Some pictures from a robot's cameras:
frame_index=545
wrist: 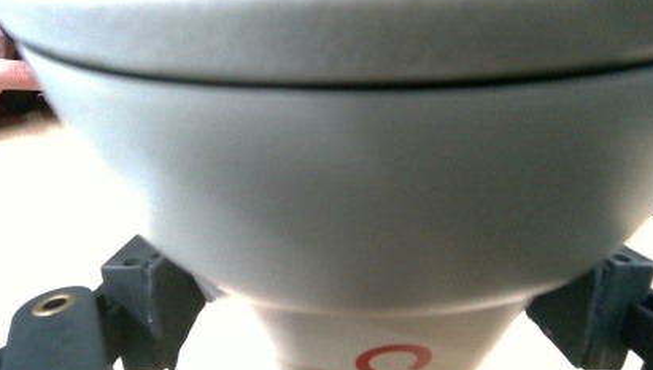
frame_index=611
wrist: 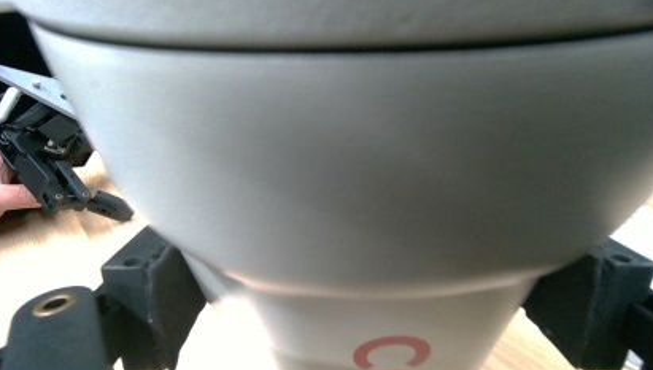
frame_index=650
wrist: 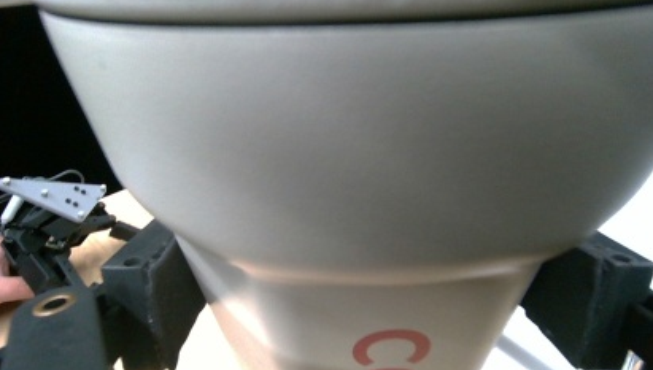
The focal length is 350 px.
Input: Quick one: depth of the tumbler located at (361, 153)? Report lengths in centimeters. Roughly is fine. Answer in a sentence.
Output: The tumbler located at (361, 153) appears at a camera distance of 4cm.
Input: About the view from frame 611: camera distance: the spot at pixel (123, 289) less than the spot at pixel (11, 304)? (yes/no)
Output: Yes.
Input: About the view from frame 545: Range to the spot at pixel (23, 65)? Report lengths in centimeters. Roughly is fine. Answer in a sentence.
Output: The spot at pixel (23, 65) sits 26cm from the camera.
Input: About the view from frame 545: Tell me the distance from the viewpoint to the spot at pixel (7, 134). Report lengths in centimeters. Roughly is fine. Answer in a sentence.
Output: The spot at pixel (7, 134) is at a depth of 29cm.
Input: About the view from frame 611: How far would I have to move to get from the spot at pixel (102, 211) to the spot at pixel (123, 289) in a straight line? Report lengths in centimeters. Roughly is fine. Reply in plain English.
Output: Straight-line distance, the spot at pixel (102, 211) to the spot at pixel (123, 289): 32cm.
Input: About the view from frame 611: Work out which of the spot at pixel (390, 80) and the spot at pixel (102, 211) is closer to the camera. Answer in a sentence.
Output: Of the spot at pixel (390, 80) and the spot at pixel (102, 211), the shallower in depth is the spot at pixel (390, 80).
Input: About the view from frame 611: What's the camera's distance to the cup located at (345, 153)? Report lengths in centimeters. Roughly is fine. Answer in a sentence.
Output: The estimated depth of the cup located at (345, 153) from the camera is 4cm.
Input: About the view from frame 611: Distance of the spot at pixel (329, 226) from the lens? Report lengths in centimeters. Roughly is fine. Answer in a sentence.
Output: The distance between the lens and the spot at pixel (329, 226) is 5cm.
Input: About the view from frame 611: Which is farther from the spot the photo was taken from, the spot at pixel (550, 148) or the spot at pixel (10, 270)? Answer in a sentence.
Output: Of the spot at pixel (550, 148) and the spot at pixel (10, 270), the one farther from the camera is the spot at pixel (10, 270).
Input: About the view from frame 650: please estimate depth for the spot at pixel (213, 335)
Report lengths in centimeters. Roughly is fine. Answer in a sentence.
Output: Looking through the camera, the spot at pixel (213, 335) is about 35cm away.
